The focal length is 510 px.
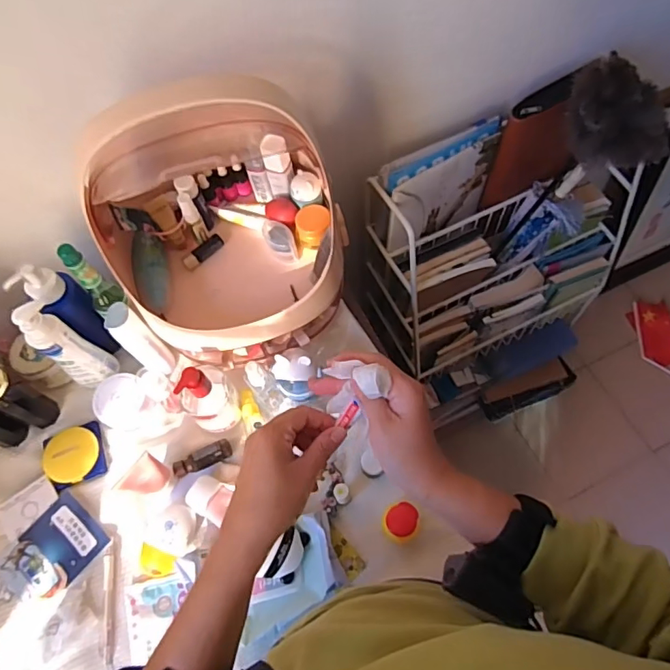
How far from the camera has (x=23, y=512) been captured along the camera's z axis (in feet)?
2.308

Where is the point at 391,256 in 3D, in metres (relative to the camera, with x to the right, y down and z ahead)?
(0.106, -0.148, 0.954)

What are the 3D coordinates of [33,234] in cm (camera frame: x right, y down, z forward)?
(-42.4, -14.1, 71.3)

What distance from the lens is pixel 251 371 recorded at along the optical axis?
66.4cm

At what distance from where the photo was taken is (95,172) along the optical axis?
532 mm

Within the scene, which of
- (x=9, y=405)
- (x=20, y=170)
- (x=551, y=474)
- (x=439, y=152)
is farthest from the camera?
(x=551, y=474)

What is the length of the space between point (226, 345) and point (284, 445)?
0.962 ft

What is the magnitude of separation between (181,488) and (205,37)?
58.4 cm

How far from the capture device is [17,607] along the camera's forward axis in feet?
2.166

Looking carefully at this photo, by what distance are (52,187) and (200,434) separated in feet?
1.288

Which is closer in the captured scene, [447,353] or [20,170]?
[20,170]

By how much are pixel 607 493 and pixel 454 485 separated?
50.22 inches

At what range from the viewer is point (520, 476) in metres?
1.436

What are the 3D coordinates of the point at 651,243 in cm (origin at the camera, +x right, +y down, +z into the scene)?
(96.3, -27.7, 154.7)

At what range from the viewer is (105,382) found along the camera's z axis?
74.4cm

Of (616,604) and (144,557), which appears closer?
(616,604)

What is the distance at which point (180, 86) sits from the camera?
514 millimetres

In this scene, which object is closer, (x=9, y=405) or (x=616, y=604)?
(x=616, y=604)

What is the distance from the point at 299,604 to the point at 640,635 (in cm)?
37.4

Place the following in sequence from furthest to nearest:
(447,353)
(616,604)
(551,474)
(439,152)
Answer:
(551,474)
(447,353)
(439,152)
(616,604)

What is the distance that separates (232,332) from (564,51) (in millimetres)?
793

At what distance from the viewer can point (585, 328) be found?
1.558m

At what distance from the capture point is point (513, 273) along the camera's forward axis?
3.529 ft
